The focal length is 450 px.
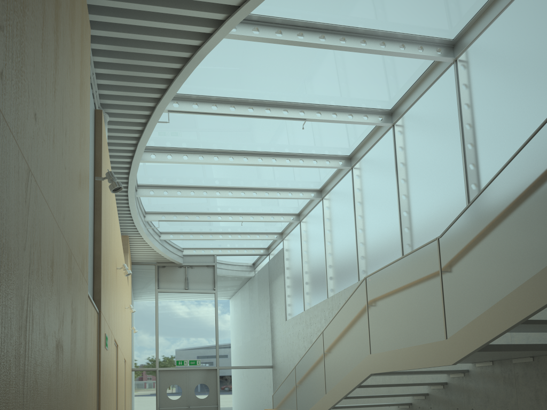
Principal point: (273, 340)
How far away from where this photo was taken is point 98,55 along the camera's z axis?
5.38 m

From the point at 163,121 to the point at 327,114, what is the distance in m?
2.81

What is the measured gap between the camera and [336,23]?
19.4ft

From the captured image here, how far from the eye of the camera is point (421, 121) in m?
7.36

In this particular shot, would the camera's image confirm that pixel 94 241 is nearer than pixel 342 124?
Yes

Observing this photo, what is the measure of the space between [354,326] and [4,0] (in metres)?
5.26

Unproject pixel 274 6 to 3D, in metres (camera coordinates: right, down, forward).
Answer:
(0.02, -4.07, 5.52)

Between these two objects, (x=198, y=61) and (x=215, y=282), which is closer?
(x=198, y=61)

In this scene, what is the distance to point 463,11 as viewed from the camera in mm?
5921

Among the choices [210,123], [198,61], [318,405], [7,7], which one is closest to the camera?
[7,7]

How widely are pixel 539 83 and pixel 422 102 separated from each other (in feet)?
7.98

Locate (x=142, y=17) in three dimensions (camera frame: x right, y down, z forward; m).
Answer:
(-1.42, -3.50, 4.90)

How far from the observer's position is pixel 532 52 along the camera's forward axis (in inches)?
207

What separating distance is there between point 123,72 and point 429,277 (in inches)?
179

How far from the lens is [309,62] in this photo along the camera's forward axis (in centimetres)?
661

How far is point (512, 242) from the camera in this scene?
11.6ft

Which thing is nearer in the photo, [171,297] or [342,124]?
[342,124]

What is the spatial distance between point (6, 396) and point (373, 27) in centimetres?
673

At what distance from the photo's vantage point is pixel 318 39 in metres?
5.95

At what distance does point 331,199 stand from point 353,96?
341cm

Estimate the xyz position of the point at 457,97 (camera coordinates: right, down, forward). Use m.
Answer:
(2.63, -3.49, 6.50)

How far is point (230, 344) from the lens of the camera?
15571mm

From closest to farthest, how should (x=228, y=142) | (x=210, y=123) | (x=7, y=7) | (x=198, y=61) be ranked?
1. (x=7, y=7)
2. (x=198, y=61)
3. (x=210, y=123)
4. (x=228, y=142)
